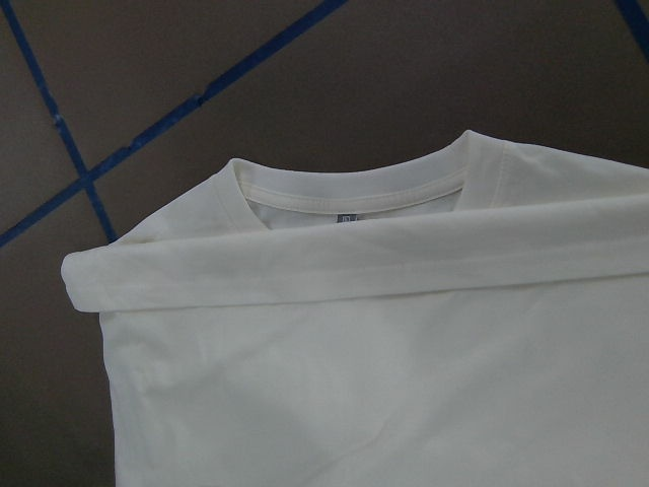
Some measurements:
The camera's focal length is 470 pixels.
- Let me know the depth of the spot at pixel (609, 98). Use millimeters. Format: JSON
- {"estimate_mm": 269}
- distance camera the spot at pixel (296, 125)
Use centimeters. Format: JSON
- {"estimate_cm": 32.7}
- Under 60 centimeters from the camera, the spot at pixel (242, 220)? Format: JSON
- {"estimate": true}
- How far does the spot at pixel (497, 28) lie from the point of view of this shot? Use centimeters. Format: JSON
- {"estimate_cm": 28.6}
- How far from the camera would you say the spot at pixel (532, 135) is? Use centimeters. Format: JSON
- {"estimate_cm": 28.3}
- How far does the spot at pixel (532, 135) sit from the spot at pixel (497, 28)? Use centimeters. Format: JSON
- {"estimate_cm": 6.9}
